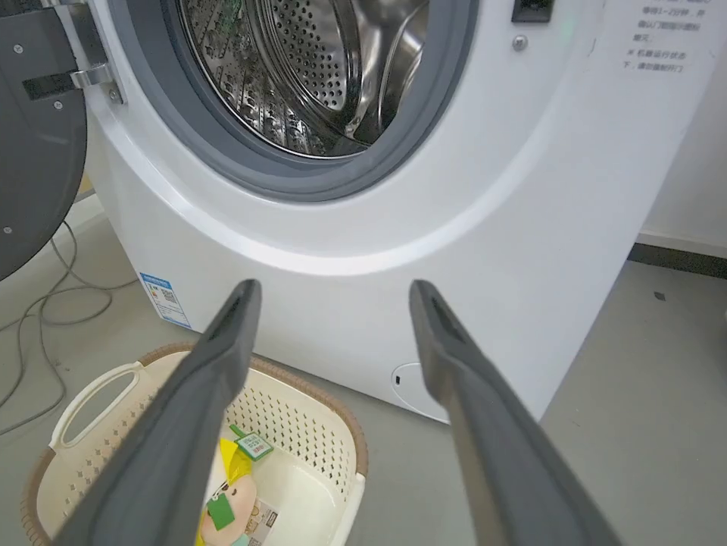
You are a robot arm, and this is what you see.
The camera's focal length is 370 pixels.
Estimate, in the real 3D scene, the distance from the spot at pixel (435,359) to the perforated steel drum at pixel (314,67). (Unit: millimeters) 676
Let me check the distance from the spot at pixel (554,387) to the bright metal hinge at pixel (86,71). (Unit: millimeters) 577
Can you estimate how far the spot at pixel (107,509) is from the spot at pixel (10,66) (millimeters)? 456
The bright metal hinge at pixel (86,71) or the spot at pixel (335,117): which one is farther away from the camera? spot at pixel (335,117)
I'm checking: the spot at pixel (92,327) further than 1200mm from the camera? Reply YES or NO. NO.
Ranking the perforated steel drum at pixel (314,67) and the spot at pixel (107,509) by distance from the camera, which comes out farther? perforated steel drum at pixel (314,67)
